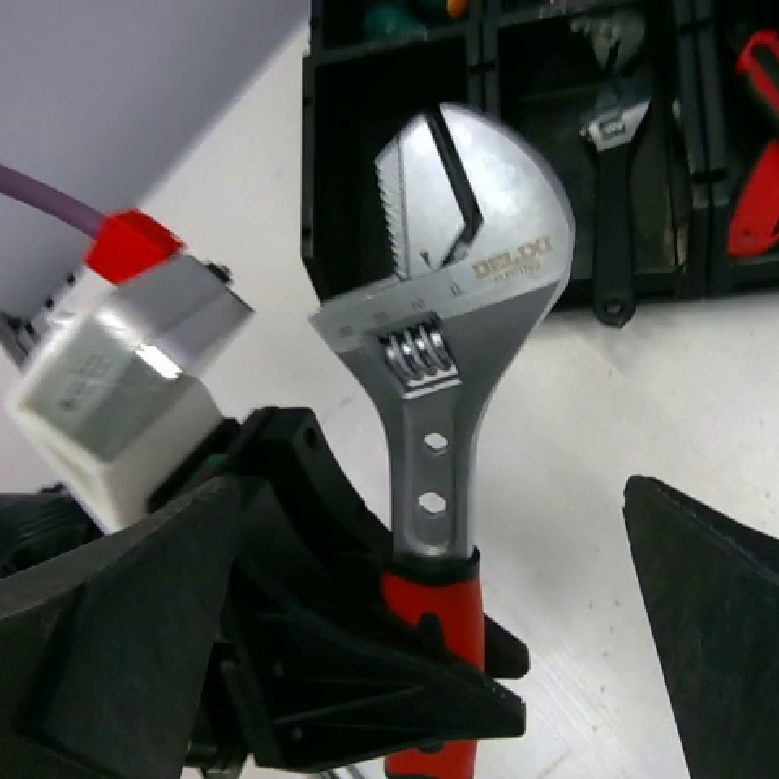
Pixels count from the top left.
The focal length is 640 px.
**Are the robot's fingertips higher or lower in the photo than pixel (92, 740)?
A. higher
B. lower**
A

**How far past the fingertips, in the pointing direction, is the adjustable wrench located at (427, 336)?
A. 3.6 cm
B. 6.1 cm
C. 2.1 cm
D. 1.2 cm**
A

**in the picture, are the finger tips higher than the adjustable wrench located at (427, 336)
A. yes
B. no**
B

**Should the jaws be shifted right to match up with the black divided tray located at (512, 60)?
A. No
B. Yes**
B

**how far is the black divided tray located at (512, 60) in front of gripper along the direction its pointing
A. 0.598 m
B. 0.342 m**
B

